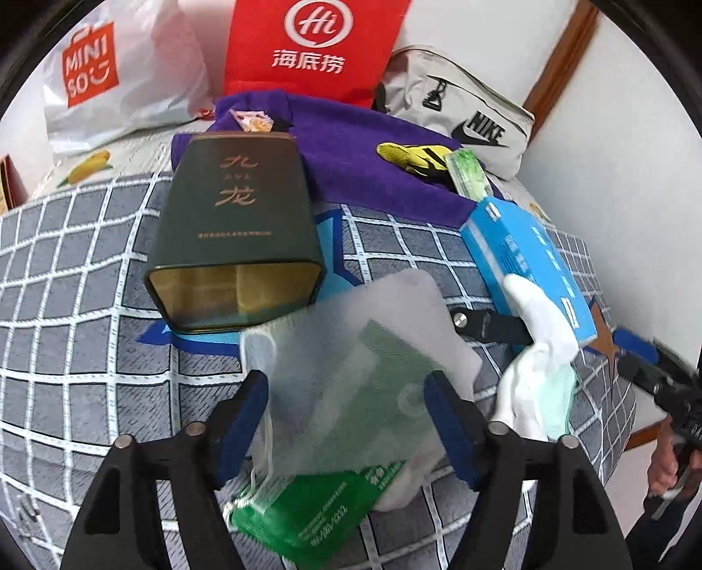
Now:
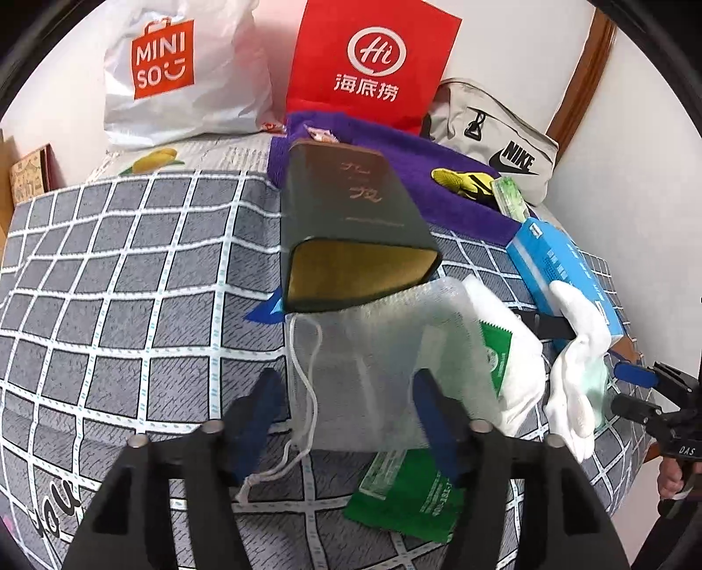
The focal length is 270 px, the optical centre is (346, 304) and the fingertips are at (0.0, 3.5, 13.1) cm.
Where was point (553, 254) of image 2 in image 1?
[512, 240]
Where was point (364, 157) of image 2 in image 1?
[264, 145]
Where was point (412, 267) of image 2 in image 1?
[291, 282]
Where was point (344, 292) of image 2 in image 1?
[224, 312]
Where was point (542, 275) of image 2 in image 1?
[498, 264]
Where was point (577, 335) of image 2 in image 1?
[534, 341]
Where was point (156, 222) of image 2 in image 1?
[76, 241]
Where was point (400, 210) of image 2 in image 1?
[278, 212]
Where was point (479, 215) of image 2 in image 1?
[422, 197]
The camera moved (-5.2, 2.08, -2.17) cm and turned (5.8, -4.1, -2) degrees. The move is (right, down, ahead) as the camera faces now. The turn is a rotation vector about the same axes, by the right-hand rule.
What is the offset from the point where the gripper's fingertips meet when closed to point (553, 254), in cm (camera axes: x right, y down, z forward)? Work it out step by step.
In image 1: (512, 240)
Lens distortion: too large to triangulate
Depth by eye: about 20.7 cm
Right of the camera: about 20.7 cm
Down from the camera: about -5.1 cm
Offset = (right, down, depth) - fingertips = (20.7, -5.1, 20.7) - (0.0, 3.5, 13.1) = (20.7, -8.6, 7.6) cm
Is that point where the fingertips would close? no
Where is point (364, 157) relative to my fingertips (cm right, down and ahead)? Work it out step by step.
In image 1: (264, 145)
Lens distortion: too large to triangulate
Depth by eye: about 17.5 cm
Right of the camera: about 1.3 cm
Down from the camera: about -10.7 cm
Offset = (right, down, depth) - fingertips = (1.3, -10.7, 17.5) - (0.0, 3.5, 13.1) = (1.3, -14.2, 4.4) cm
Is that point where the fingertips would close? no
